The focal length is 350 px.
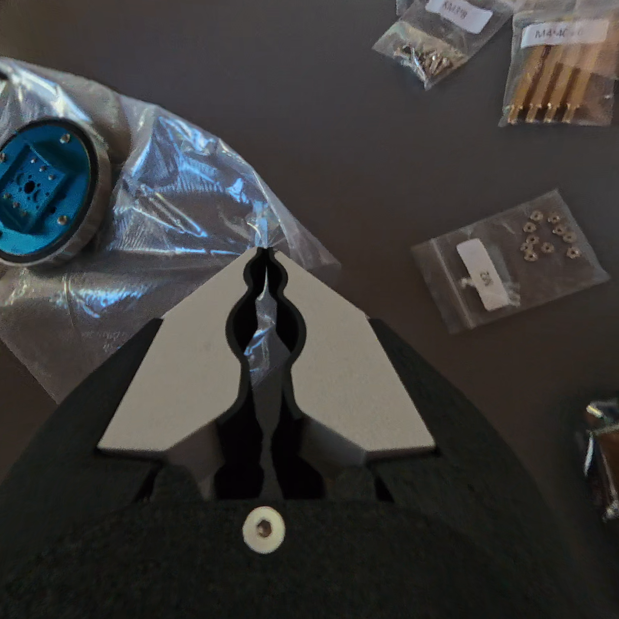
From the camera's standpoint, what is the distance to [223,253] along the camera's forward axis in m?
0.177

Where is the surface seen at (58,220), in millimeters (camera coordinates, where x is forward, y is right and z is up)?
(179, -143, 50)

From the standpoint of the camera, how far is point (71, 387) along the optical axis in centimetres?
18.7

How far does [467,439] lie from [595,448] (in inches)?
3.45

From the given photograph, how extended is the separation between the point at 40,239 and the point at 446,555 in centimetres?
22.6

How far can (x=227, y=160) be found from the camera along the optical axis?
18.0cm

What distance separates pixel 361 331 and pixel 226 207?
0.118 meters

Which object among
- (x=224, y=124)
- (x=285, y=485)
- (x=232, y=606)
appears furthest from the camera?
(x=224, y=124)

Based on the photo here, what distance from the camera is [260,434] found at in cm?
16.6

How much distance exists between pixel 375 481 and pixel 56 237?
8.03 inches

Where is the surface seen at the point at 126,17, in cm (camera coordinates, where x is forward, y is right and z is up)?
(20.8, -12.3, 19.5)

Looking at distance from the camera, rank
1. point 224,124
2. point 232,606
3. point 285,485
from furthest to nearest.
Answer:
1. point 224,124
2. point 285,485
3. point 232,606

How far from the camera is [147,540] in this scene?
4.8 cm

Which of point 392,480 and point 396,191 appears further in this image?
point 396,191

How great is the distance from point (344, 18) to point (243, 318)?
18.1 cm

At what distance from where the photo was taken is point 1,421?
0.636 ft

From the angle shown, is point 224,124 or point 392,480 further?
point 224,124

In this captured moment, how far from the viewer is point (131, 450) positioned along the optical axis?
0.062m

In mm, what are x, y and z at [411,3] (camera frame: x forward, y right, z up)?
(174, 50, 155)

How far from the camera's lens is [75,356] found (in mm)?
189

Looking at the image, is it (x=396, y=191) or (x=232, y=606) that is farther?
(x=396, y=191)

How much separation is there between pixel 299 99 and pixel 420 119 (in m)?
0.063

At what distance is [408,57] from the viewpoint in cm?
17.1
